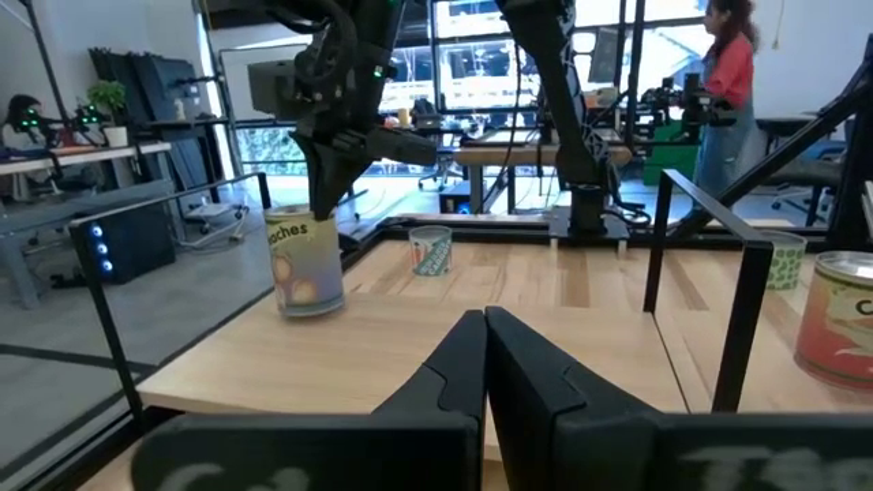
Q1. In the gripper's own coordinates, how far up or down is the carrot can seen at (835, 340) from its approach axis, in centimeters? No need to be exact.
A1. down by 14

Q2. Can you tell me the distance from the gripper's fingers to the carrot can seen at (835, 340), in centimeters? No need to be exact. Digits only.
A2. 41

